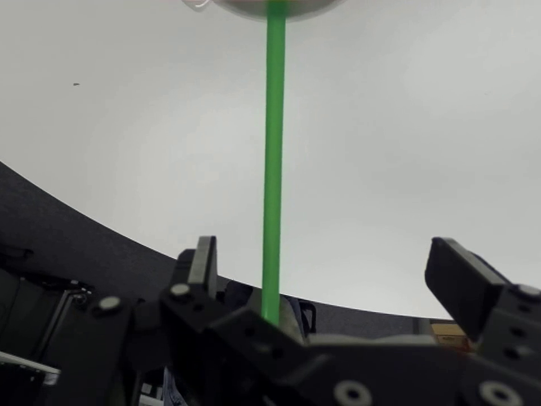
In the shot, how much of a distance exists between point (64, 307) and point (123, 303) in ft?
15.079

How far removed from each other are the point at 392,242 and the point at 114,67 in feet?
1.295

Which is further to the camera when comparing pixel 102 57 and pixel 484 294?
pixel 102 57

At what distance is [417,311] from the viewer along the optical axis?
2.322 ft

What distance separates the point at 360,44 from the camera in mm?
296

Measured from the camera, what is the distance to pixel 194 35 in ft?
1.006

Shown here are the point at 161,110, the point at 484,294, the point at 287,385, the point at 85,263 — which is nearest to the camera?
the point at 287,385

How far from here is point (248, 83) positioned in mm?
339

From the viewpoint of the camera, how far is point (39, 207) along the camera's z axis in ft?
7.876

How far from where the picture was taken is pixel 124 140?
428 mm

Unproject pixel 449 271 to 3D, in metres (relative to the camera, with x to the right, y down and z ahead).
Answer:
(0.066, 0.025, 0.148)

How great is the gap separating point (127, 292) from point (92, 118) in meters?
3.624

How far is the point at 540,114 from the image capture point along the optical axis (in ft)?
1.072

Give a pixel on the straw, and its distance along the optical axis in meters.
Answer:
(274, 141), 0.155 meters

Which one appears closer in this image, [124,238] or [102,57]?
[102,57]

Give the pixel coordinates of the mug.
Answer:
(306, 7)

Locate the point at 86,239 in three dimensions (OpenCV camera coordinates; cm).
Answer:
(-134.2, 26.9, 272.6)

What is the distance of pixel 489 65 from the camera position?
0.297 meters

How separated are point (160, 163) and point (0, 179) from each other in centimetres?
223.7
